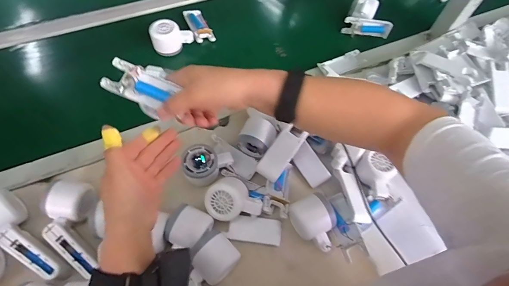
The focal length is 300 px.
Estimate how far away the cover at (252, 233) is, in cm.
46.9
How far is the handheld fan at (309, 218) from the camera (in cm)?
45.7
